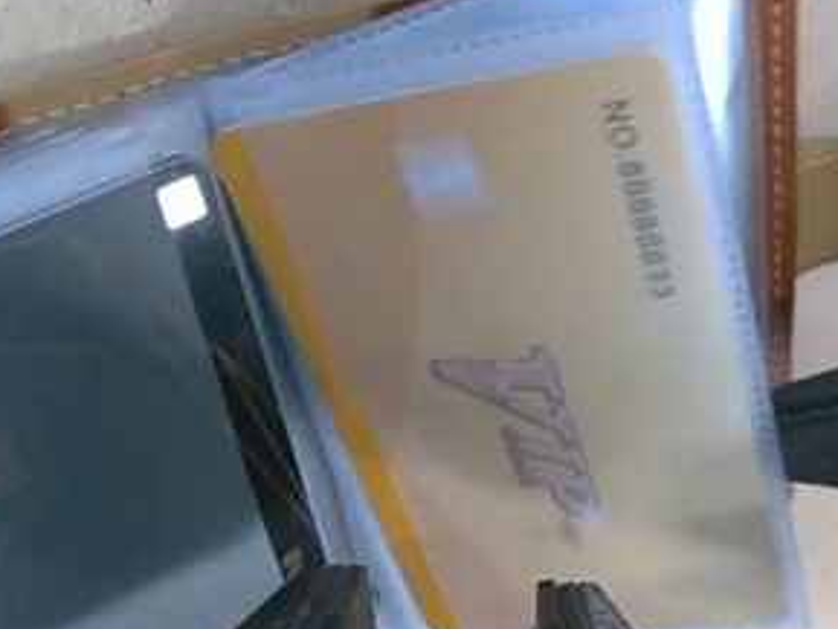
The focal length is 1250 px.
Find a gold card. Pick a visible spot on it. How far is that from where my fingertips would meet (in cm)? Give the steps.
Where the fingertips would meet: pixel (448, 598), depth ≈ 14.8 cm
Gold card: pixel (500, 259), depth ≈ 13.9 cm
Forward = object depth − fingertip depth = 13.9 − 14.8 = -0.9 cm
Right of the fingertips ≈ 0.6 cm
Down from the fingertips ≈ -3.9 cm
Total distance = √(forward² + right² + down²) = √((-0.9)² + 0.6² + (-3.9)²) = 4.0 cm
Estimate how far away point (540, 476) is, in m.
0.16
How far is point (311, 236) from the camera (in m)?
0.14
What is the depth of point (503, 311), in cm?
14.3
